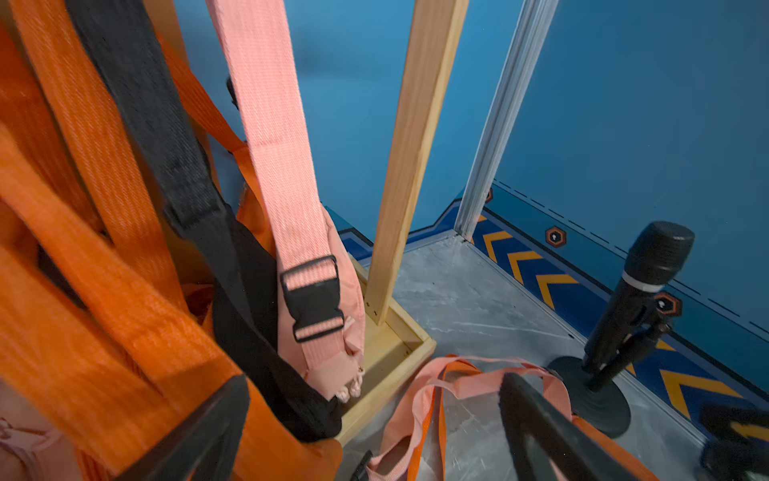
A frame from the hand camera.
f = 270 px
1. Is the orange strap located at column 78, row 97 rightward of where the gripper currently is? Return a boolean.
false
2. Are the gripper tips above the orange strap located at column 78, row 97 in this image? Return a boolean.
false
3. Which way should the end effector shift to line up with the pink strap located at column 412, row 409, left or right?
right
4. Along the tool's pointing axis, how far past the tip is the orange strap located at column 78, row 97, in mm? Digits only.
78
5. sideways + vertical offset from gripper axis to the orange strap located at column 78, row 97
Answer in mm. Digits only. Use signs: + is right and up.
[-140, 85]
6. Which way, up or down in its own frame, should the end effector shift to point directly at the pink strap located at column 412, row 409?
down
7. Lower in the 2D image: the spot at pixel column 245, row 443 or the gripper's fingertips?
the spot at pixel column 245, row 443
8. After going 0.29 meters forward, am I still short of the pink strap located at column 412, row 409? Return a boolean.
false
